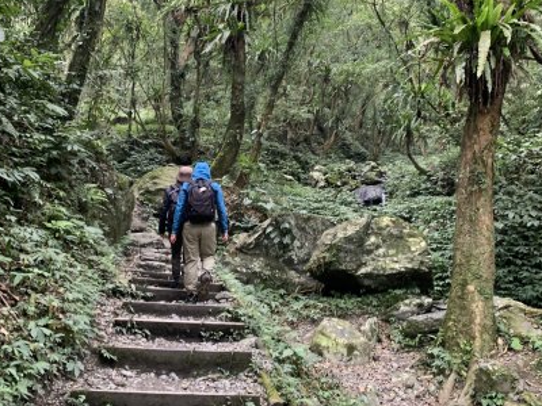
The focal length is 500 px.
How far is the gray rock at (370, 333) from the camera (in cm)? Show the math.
Opposite edges: (372, 316), (372, 346)
Physical size ≈ 36.0 cm
Apparent size = 346 - 316 = 30 px
Distance = focal length * physical size / apparent size = 500 * 36.0 / 30 = 600.0 cm
